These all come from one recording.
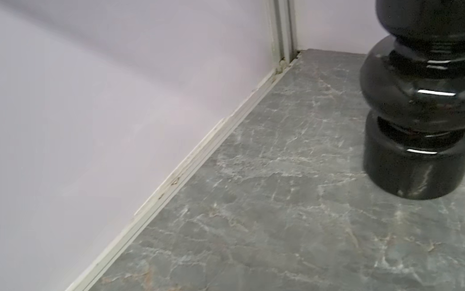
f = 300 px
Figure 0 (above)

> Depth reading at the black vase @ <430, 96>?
0.188 metres.
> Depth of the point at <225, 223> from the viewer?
0.272 metres.
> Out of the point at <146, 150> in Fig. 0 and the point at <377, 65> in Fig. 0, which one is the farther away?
The point at <146, 150> in Fig. 0.
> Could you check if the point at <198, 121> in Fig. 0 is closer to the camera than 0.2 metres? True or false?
False.
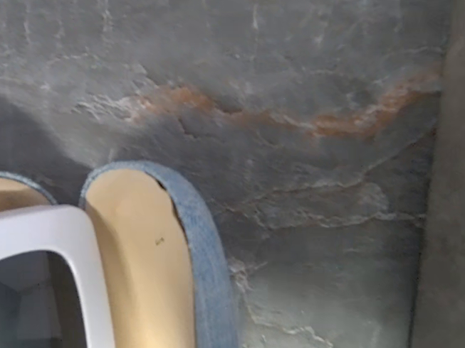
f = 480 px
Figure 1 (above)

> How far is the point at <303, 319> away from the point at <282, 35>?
0.083 metres.
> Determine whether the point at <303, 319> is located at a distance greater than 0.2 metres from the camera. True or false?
False.
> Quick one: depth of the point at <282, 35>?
0.151 metres.
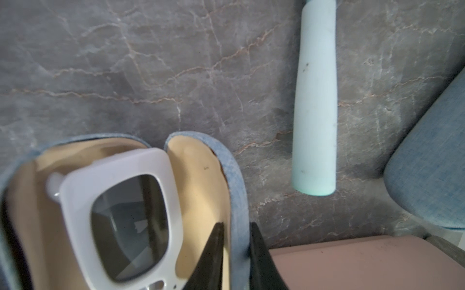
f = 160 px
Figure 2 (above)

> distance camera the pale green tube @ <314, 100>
0.090 metres.
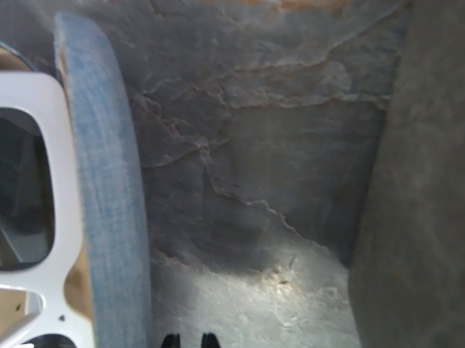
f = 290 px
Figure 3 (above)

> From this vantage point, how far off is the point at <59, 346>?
0.090 metres.
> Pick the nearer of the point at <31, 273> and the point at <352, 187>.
The point at <31, 273>.
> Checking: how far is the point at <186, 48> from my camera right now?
0.097 metres.
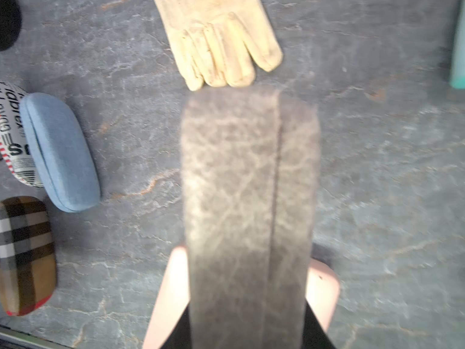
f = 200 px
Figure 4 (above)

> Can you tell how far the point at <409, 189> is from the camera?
0.226 metres.
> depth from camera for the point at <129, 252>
0.318 metres.
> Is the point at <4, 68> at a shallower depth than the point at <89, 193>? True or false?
False.
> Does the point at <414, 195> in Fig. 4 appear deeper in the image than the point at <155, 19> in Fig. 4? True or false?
False.
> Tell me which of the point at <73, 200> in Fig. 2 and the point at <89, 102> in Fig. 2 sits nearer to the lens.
The point at <73, 200> in Fig. 2.
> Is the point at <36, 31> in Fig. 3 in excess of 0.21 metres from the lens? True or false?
False.
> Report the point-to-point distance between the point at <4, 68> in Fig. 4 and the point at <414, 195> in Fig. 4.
0.639 metres.
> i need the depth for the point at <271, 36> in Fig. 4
0.244 metres.
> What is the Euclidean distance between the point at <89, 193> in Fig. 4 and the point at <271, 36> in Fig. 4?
0.313 metres.
